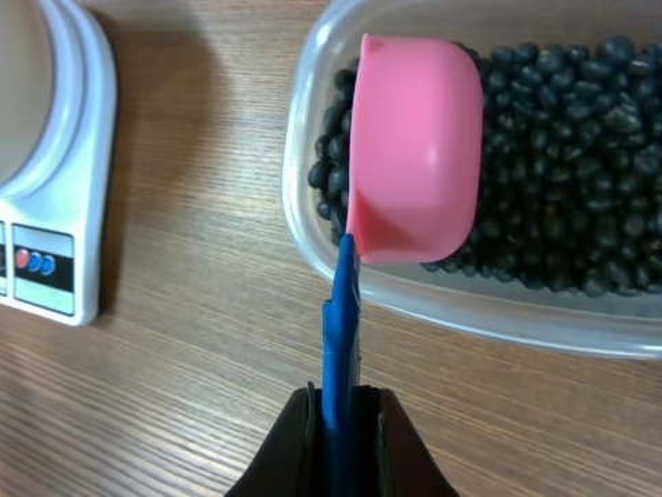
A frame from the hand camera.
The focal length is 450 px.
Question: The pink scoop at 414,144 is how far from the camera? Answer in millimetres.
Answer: Approx. 124 mm

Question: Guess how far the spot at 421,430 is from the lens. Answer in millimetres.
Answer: Approx. 217 mm

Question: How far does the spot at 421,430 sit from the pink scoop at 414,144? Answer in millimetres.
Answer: Approx. 152 mm

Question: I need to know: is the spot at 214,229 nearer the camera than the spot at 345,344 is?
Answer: No

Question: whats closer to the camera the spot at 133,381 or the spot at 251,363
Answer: The spot at 251,363

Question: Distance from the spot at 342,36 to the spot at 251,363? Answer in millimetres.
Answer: Approx. 180 mm

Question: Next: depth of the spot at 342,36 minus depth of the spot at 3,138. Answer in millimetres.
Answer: Approx. -87 mm

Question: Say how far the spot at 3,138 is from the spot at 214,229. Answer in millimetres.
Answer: Approx. 121 mm

